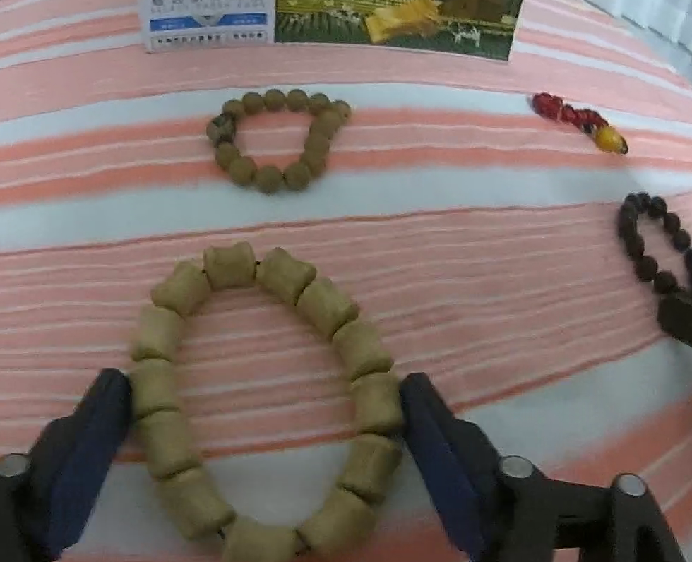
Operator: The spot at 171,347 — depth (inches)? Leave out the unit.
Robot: 4.6
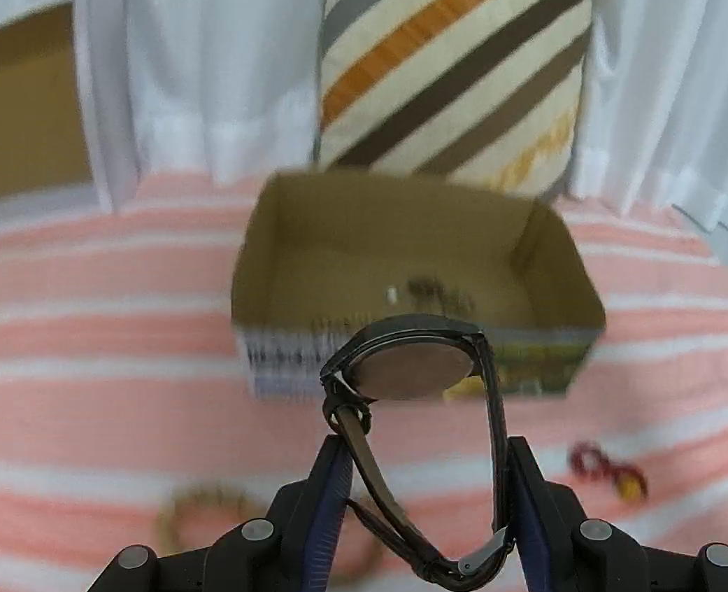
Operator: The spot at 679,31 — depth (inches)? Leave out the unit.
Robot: 16.9
